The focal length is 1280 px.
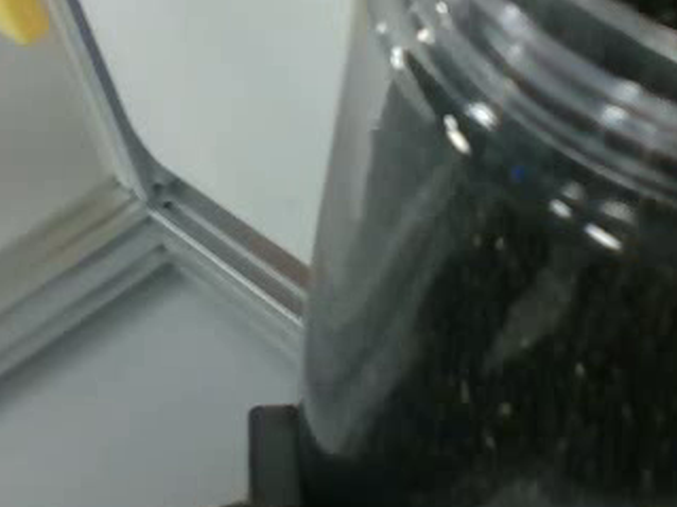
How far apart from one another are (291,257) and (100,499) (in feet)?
0.653

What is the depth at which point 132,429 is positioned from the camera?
849 mm

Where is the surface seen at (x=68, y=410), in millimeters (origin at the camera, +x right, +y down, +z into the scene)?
(-185, 108, 874)

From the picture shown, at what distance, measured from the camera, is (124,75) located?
0.696 m

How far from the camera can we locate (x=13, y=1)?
86.7cm

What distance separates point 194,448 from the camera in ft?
2.709

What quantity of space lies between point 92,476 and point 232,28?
1.263ft

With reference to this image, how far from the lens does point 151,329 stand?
0.914 metres

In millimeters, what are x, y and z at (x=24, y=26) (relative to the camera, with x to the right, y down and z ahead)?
(-217, -157, 877)

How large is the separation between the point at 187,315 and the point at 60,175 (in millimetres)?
241

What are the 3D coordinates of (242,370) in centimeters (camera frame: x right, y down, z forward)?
(-6.4, 7.9, 86.4)

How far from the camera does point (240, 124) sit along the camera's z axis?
602 mm

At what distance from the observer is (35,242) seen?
93.7cm

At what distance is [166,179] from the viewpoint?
3.061 ft

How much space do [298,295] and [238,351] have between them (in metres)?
0.078

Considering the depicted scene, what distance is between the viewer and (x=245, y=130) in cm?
60.0
